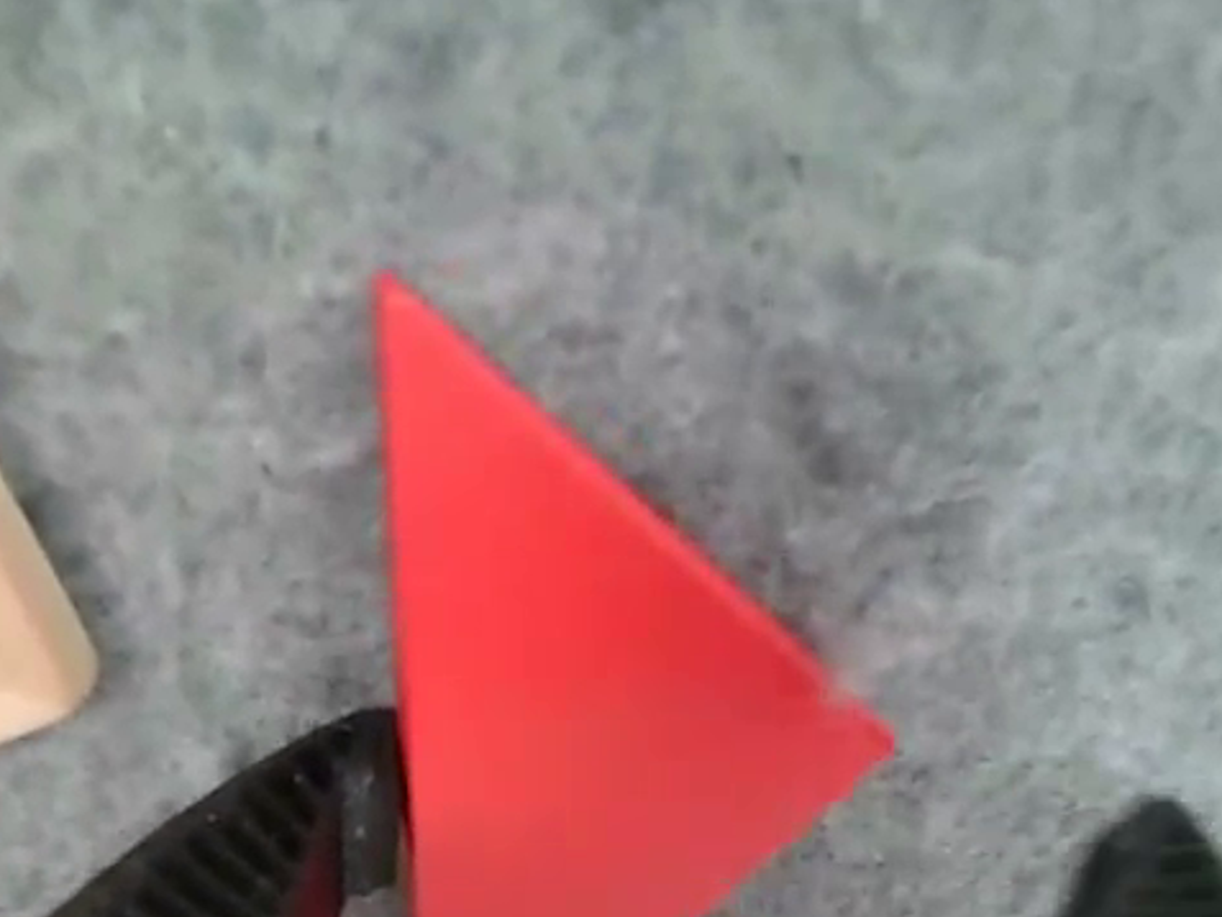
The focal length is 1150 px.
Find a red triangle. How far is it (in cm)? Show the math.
Location: (623, 736)
Edge pixels: (401, 703), (826, 678)
Span in pixels = √((826 - 401)² + (703 - 678)²) = 426 px
Actual span ≈ 4.1 cm
Depth = focal length × actual span / span in pixels = 1150 × 4.1 / 426 = 11.1 cm
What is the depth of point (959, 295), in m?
0.10
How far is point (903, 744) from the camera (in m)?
0.12
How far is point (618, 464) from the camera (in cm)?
10.6
